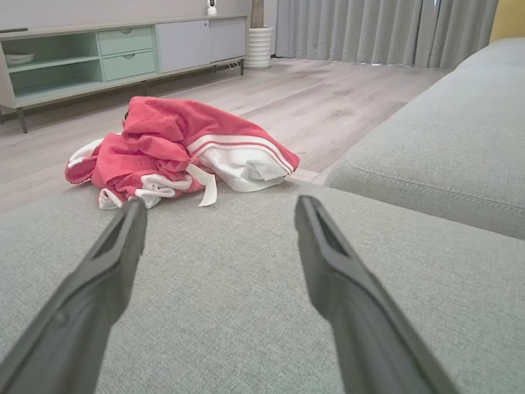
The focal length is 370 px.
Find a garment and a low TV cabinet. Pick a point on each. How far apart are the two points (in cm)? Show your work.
Garment: pixel (177, 150), depth ≈ 40.5 cm
Low TV cabinet: pixel (109, 55), depth ≈ 223.1 cm
Gap across the image ≈ 93.7 cm
Depth gap = 223.1 - 40.5 = 182.6 cm
Distance = sqrt(gap across the image^2 + depth gap^2) = sqrt(93.7^2 + 182.6^2) = 205.2 cm
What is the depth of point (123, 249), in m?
0.090
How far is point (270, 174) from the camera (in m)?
0.447
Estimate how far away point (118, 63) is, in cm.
229.4
